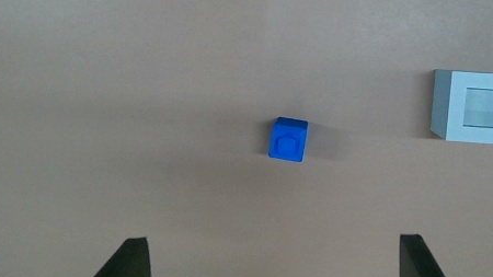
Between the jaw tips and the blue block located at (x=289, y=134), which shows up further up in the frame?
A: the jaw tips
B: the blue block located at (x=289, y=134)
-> B
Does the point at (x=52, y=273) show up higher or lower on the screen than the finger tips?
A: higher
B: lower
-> B
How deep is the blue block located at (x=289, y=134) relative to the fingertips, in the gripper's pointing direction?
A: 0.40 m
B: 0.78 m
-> A
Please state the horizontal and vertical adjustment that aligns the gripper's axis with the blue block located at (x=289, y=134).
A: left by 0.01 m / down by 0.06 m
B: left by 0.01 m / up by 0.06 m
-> A
